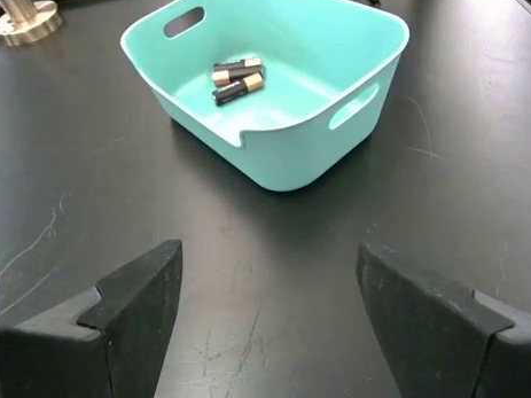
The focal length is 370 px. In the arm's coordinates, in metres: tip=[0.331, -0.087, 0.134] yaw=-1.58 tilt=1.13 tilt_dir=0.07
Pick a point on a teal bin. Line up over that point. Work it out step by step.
Teal bin: at (268, 82)
Spot straight below the gripper: below the picture
Gap right in the picture ≈ 0.005 m
Gap up in the picture ≈ 0.313 m
Picture right, in the arm's axes = (cos(yaw), sin(yaw)) = (cos(-1.58), sin(-1.58)) = (-0.009, -1.000)
Picture up, in the arm's axes = (-sin(yaw), cos(yaw)) = (1.000, -0.009)
Move = gap right × picture right + gap up × picture up = 0.005 × (-0.009, -1.000) + 0.313 × (1.000, -0.009) = (0.313, -0.008) m
Target = tip + move = (0.331, -0.087) + (0.313, -0.008) = (0.644, -0.095) m
Length of the move = √(0.313² + (-0.008)²) = 0.313 m
Lined up before moving (within 0.02 m)? 0.313 ≥ 0.02, so no
